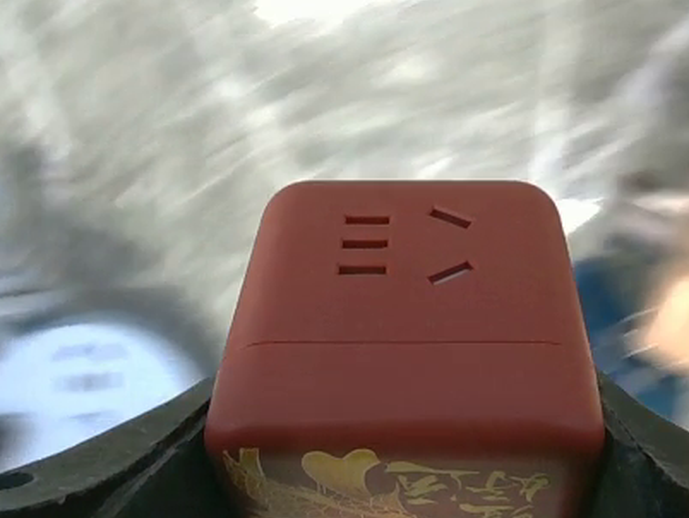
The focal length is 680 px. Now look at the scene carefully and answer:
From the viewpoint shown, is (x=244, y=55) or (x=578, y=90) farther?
(x=244, y=55)

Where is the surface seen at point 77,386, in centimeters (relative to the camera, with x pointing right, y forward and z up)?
(-12.5, 33.7, -6.1)

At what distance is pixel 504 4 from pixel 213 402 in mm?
163

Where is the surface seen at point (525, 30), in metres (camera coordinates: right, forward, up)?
(0.056, 0.206, 0.071)

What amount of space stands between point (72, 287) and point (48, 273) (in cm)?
1.7

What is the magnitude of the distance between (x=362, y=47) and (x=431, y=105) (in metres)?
0.031

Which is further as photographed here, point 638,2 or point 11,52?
point 11,52

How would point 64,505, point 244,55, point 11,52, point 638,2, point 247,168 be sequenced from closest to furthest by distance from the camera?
point 64,505 → point 638,2 → point 244,55 → point 247,168 → point 11,52

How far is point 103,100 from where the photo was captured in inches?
12.22

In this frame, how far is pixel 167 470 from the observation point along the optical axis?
0.093 m

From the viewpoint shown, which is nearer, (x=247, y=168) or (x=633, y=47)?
(x=633, y=47)

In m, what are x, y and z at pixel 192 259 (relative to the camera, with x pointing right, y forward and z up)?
(-0.070, 0.328, -0.001)

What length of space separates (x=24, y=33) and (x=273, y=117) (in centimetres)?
12.9

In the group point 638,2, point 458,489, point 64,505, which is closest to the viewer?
point 64,505

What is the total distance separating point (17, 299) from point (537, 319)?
1.255 feet

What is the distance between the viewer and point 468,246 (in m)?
0.112

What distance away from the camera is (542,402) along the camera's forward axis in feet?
0.291

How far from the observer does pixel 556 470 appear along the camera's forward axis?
0.293 ft

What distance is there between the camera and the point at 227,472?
3.84 inches

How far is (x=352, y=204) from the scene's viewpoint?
0.122 metres

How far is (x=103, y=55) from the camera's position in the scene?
299mm

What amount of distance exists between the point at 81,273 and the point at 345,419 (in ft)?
1.034

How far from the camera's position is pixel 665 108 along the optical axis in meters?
0.194
